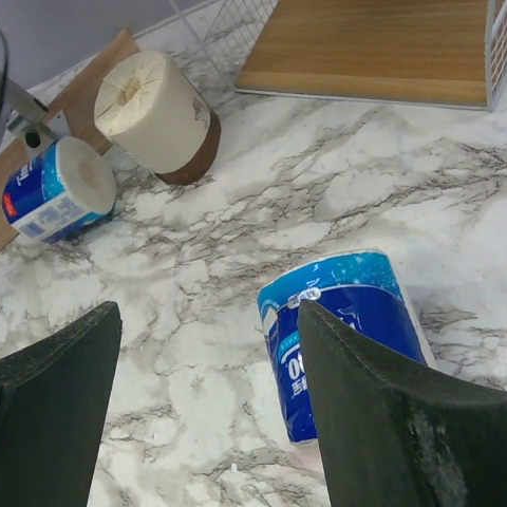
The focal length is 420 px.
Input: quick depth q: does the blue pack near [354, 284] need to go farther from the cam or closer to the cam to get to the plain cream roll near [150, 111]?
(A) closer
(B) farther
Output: (B) farther
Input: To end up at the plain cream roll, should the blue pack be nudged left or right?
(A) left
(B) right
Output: (A) left
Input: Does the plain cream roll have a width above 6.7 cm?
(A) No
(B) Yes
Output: (B) Yes
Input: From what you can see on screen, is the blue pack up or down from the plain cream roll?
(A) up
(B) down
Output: (B) down
